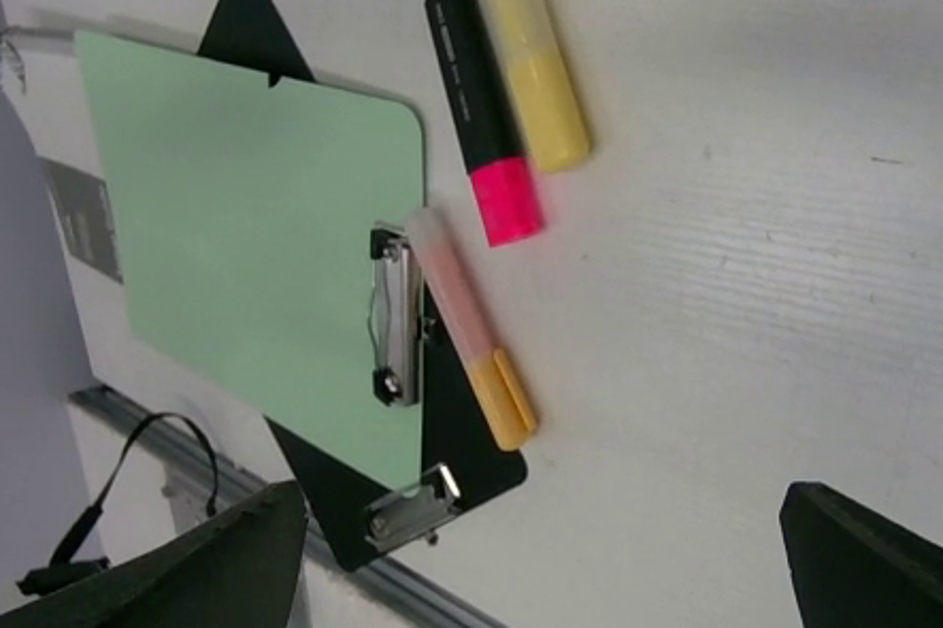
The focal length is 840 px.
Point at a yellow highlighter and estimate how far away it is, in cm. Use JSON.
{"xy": [524, 35], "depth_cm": 30.9}
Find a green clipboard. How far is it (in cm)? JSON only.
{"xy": [254, 184], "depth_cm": 47.3}
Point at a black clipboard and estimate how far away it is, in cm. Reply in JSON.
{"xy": [245, 35], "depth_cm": 44.7}
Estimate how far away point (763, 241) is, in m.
0.29
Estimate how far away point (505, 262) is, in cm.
37.3
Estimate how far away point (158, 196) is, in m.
0.54
